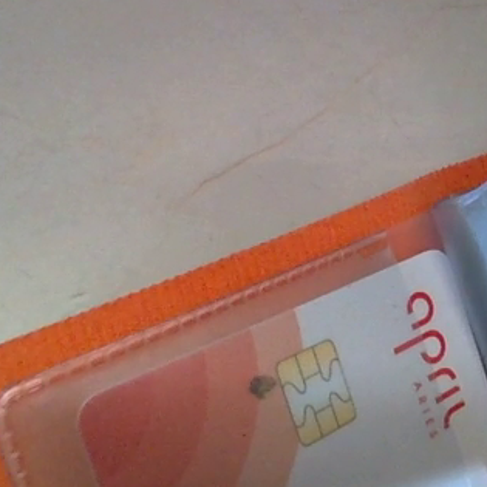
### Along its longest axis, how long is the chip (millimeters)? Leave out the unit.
13

